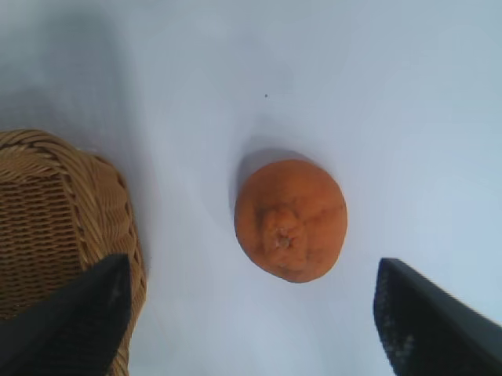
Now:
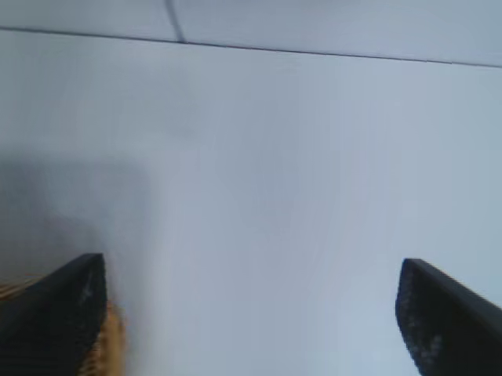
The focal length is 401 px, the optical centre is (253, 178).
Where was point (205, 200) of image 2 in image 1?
[175, 42]
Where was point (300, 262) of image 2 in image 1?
[293, 93]
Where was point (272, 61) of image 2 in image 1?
out of view
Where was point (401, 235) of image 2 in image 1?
[420, 32]
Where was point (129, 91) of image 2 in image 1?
out of view
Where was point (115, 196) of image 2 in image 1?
[83, 57]
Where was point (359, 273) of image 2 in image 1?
[368, 92]
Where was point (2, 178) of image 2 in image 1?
out of view
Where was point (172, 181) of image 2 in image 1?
[135, 27]
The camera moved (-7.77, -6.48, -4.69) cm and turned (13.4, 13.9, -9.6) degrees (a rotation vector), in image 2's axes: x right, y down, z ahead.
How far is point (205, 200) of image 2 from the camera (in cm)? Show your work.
Match in image 1: (175, 42)
Lens distortion: small
Corrected for the turn = (175, 42) rotated by (-13.4, -13.9, 9.6) degrees = (92, 115)
Parallax in x = 92 - 205 = -113 px
Pixels from centre = 92 - 253 = -161 px
Depth = (focal length * move right - pixels from centre * move ahead) / parallax = (401 * (-7.77) - (-161) * (-4.69)) / (-113) = (-3115.77 - 755.09) / (-113) = -3870.86 / (-113) = 34.3 cm
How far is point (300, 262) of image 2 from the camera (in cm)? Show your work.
Match in image 1: (293, 93)
Lens distortion: small
Corrected for the turn = (293, 93) rotated by (-13.4, -13.9, 9.6) degrees = (201, 188)
Parallax in x = 201 - 300 = -99 px
Pixels from centre = 201 - 253 = -52 px
Depth = (focal length * move right - pixels from centre * move ahead) / parallax = (401 * (-7.77) - (-52) * (-4.69)) / (-99) = (-3115.77 - 243.88) / (-99) = -3359.65 / (-99) = 33.9 cm
